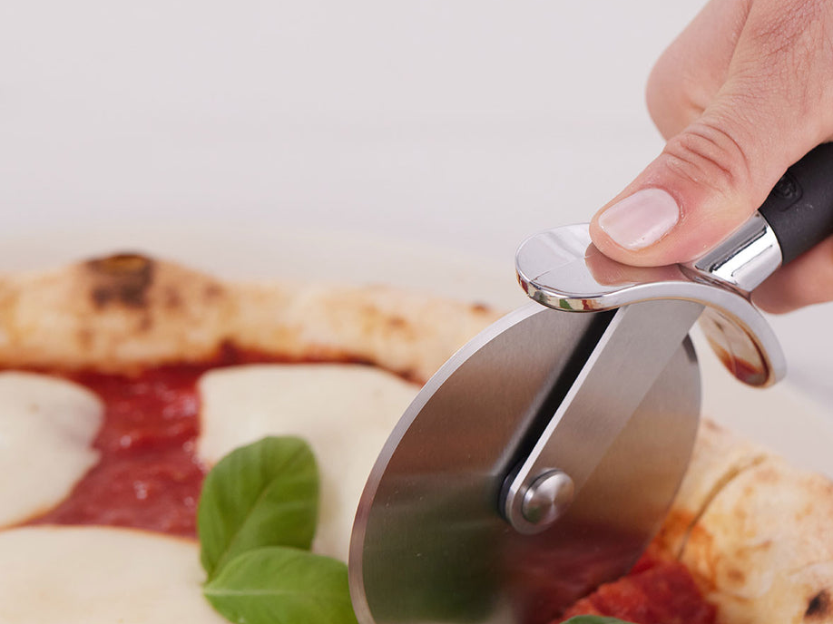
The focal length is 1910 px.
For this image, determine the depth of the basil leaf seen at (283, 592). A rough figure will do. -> 39 cm
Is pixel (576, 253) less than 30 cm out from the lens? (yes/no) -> No
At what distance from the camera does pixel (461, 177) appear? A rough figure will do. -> 62 cm
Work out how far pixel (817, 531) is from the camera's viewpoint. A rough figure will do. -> 42 cm
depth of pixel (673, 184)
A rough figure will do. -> 37 cm
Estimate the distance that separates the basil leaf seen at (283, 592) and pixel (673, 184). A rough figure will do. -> 12 cm
